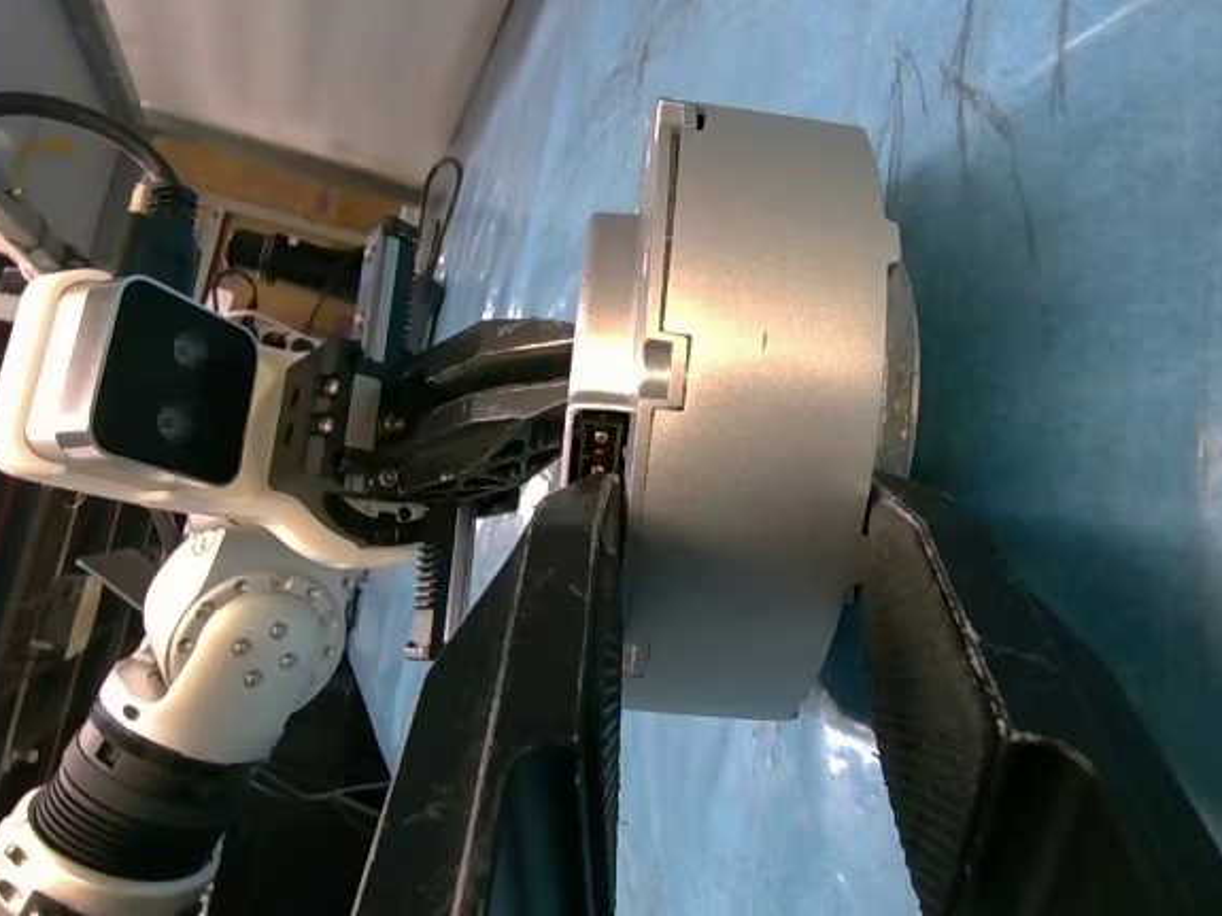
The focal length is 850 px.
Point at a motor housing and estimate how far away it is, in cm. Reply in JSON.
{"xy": [744, 409], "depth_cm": 9.1}
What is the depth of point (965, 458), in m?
0.121
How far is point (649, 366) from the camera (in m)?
0.092
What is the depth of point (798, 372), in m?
0.091
